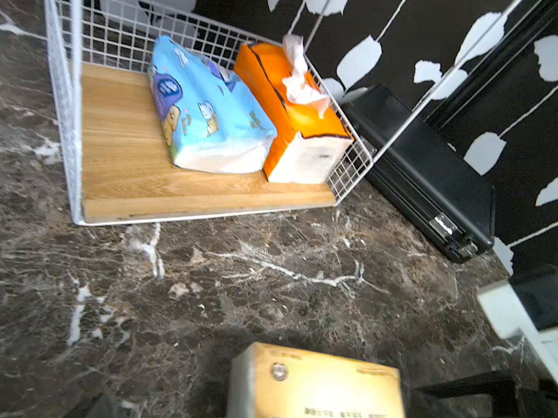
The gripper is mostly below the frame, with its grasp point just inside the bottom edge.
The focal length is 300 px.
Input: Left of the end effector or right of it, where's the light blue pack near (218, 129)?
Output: left
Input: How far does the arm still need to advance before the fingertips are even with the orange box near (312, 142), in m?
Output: 0.263 m
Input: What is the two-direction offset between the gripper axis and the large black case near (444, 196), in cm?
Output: right: 26.4 cm, down: 5.1 cm
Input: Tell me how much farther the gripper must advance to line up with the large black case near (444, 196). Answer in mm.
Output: 354 mm
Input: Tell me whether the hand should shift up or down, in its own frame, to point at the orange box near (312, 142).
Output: up
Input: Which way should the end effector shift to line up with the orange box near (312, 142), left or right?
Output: right
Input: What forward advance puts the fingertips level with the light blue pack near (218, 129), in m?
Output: 0.235 m
